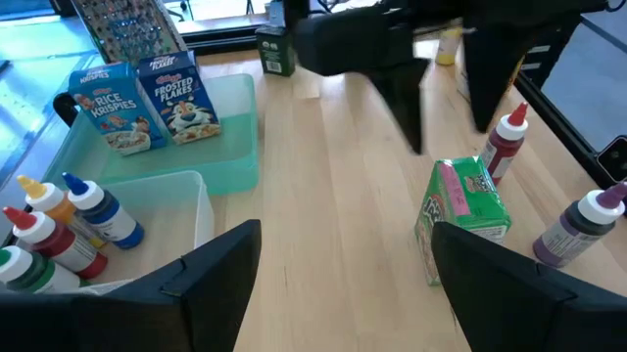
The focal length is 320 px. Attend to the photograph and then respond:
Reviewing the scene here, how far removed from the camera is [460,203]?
246 millimetres

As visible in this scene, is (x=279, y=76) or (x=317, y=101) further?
(x=279, y=76)

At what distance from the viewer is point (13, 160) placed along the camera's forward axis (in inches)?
68.90

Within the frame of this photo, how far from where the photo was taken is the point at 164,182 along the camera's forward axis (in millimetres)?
363

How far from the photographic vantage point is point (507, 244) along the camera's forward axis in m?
0.351

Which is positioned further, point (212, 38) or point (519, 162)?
point (212, 38)

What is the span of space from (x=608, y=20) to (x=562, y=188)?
2.973 meters

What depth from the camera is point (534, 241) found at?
0.351 m

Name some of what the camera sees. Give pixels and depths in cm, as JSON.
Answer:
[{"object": "box", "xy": [465, 199], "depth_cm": 24.7}]

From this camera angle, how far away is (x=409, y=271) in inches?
13.38

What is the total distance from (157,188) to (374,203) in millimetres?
263

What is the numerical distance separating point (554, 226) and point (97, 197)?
1.491 ft

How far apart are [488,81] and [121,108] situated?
43.8 cm

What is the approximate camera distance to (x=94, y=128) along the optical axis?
0.471m

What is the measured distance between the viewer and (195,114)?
462 mm

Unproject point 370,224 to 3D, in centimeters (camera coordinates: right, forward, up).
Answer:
(6.5, 38.1, -5.4)

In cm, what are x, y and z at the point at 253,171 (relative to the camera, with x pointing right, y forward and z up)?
(-8.0, 40.2, 1.0)

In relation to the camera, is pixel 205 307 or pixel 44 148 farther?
pixel 44 148
